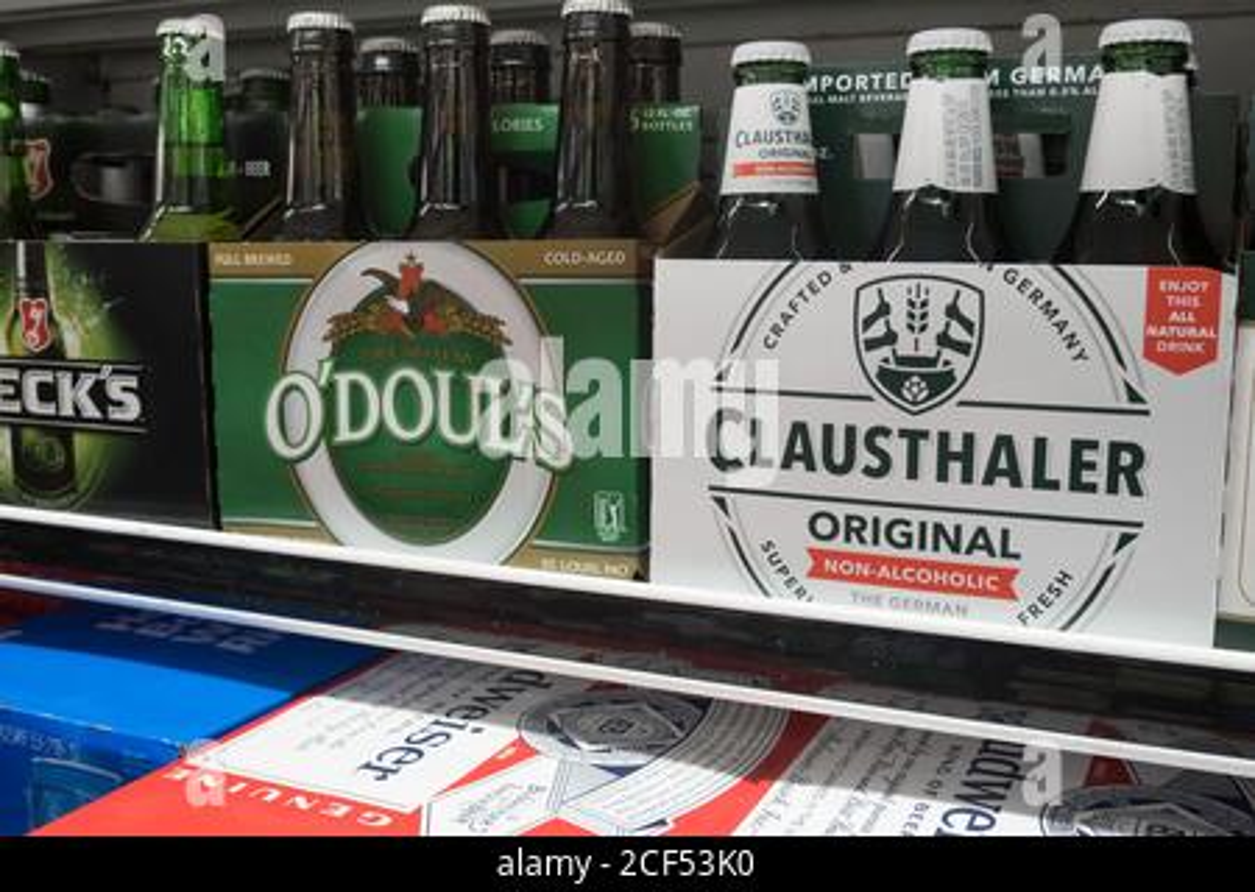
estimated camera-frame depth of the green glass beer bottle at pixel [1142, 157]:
68.5 cm
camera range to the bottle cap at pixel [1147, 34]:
66.8 cm
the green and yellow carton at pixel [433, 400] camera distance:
75.7 cm
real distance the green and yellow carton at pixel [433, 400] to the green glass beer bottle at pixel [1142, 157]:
28.5 cm
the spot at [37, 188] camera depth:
98.4 cm
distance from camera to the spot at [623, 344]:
72.1 cm
